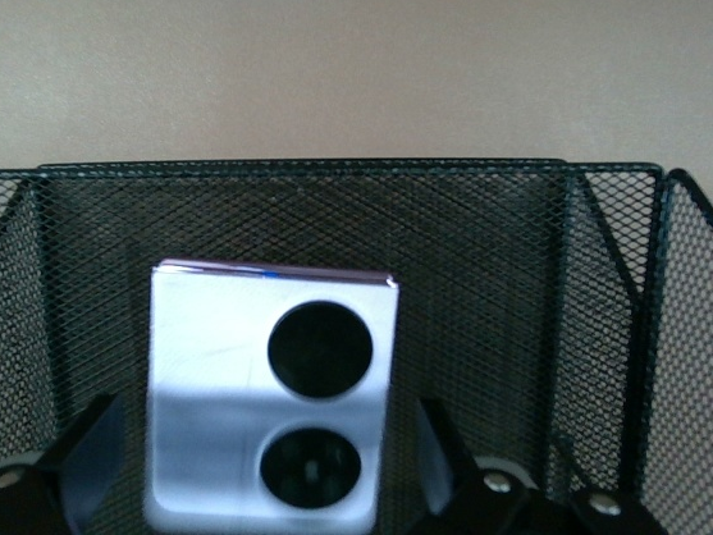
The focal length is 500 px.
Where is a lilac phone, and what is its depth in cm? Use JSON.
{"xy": [266, 398], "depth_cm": 14.9}
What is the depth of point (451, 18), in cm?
21.5
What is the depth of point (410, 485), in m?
0.249
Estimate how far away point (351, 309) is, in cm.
14.6
